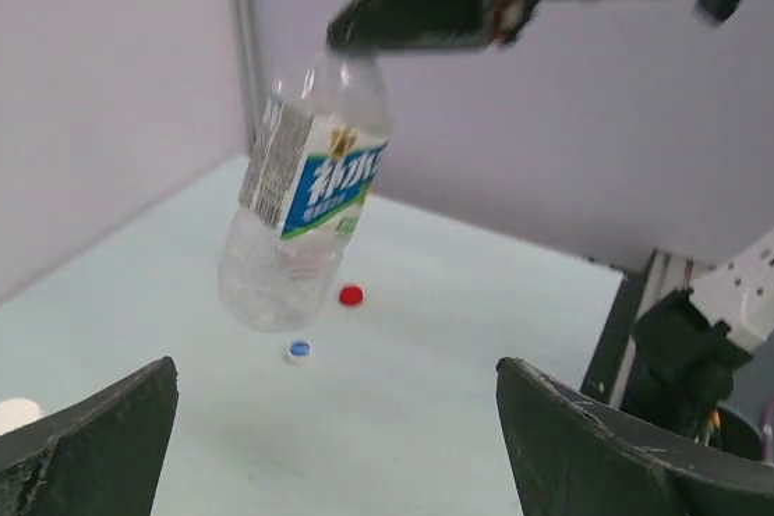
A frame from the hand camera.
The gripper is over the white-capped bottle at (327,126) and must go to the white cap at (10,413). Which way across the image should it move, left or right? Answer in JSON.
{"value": "left"}
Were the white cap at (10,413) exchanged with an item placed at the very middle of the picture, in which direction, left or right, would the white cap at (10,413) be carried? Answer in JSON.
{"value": "right"}
